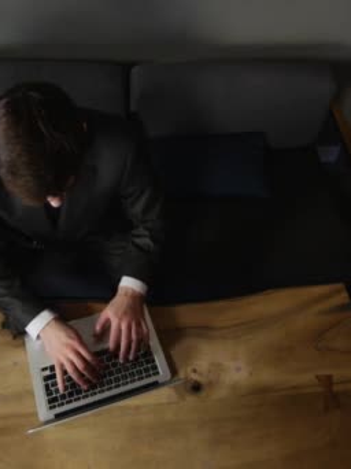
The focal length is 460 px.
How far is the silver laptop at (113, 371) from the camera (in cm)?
109.0
